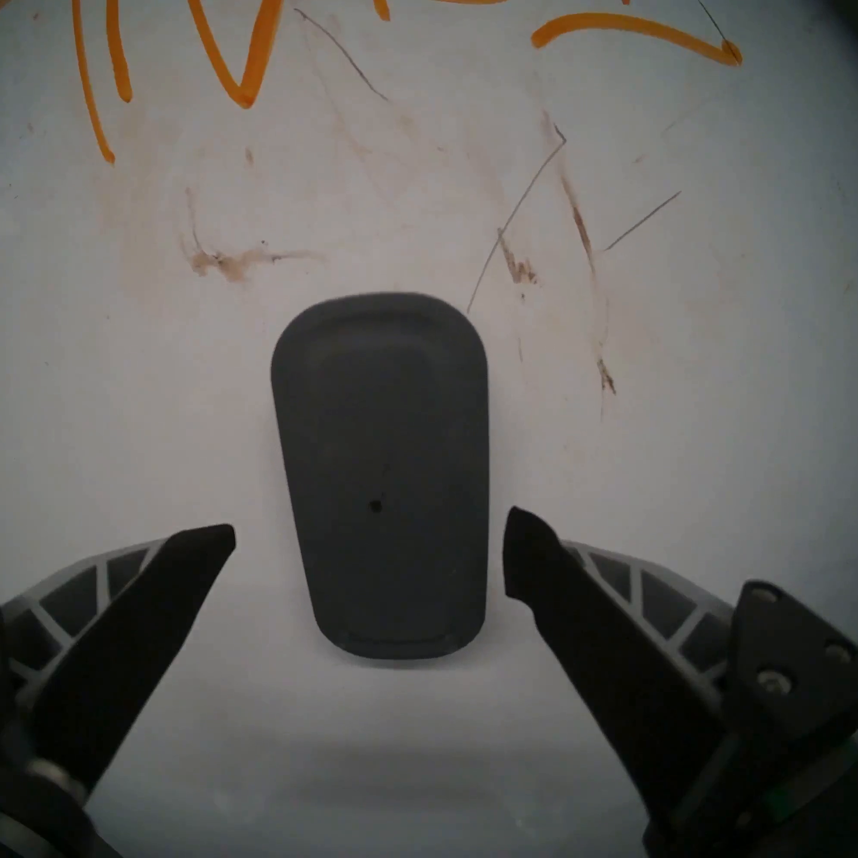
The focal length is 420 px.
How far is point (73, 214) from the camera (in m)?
0.12
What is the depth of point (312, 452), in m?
0.12
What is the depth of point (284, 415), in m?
0.12
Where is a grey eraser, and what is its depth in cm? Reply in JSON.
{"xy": [383, 474], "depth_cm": 12.0}
